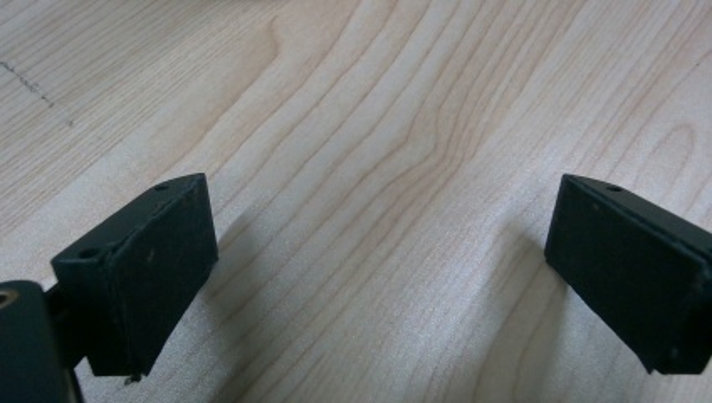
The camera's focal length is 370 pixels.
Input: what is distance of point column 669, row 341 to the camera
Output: It's roughly 5.8 cm from the lens.
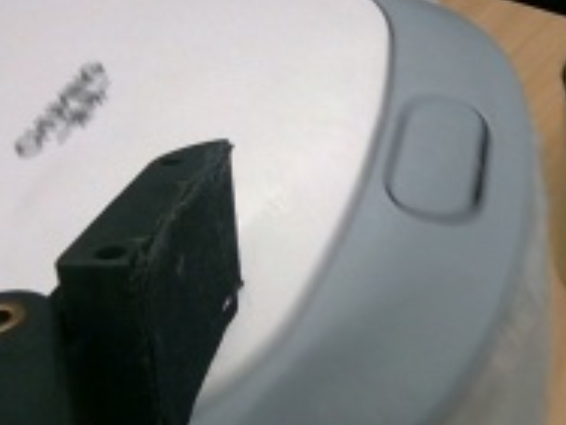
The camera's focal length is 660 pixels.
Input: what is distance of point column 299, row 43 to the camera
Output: It's roughly 18.1 cm from the lens.
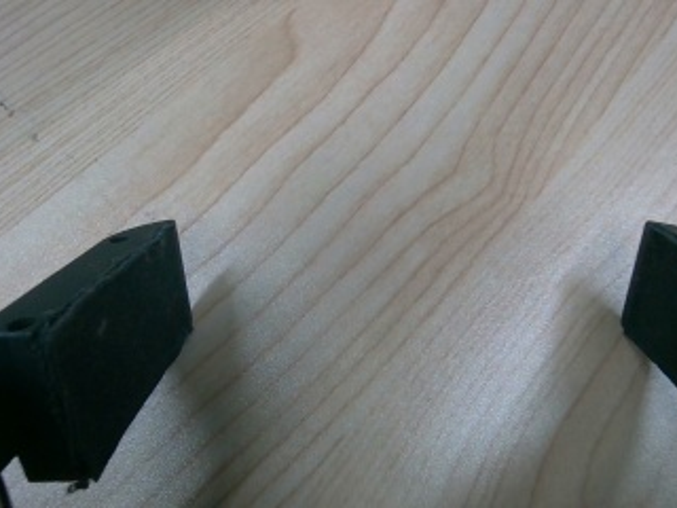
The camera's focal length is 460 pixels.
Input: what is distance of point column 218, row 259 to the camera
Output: It's roughly 10.5 cm from the lens.
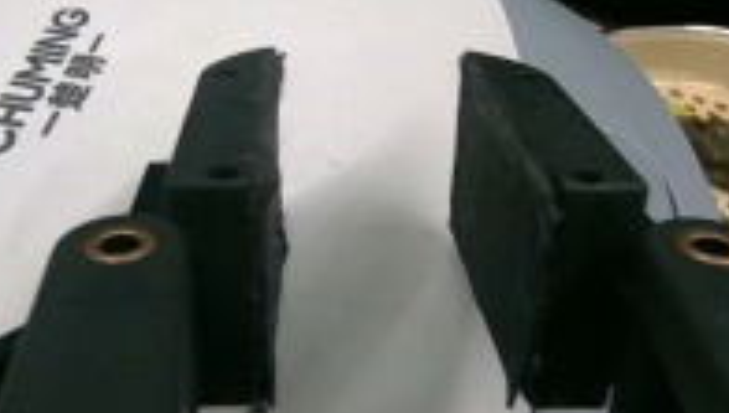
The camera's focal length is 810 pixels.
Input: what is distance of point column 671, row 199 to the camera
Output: It's roughly 14.0 cm from the lens.
